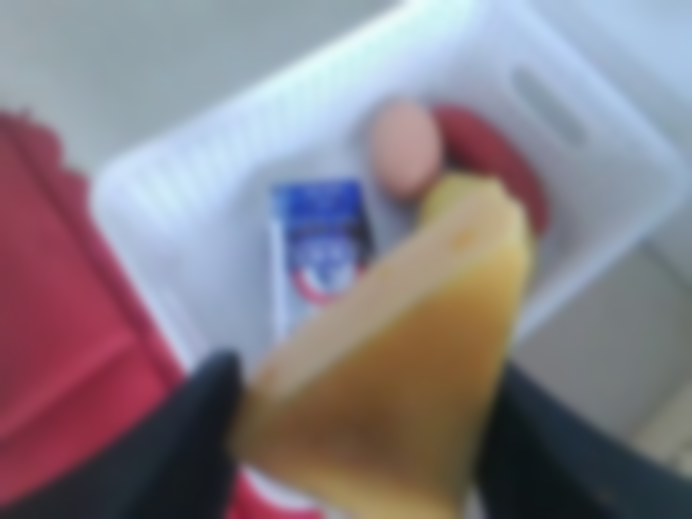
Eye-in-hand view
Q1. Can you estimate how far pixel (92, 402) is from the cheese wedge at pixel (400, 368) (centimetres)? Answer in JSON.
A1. {"value_cm": 21.1}

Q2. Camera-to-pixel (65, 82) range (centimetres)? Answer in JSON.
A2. {"value_cm": 33.0}

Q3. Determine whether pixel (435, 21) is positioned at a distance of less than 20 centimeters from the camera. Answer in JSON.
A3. {"value": false}

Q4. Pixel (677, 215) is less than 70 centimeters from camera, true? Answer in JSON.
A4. {"value": true}

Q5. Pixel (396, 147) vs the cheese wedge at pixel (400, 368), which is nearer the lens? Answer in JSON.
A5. {"value": "cheese wedge at pixel (400, 368)"}

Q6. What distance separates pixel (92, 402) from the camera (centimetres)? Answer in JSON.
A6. {"value_cm": 25.0}

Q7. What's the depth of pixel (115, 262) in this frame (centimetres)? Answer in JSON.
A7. {"value_cm": 28.3}

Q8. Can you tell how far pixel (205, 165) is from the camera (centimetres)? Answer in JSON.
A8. {"value_cm": 24.5}

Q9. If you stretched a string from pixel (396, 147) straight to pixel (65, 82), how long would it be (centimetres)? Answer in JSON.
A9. {"value_cm": 20.8}

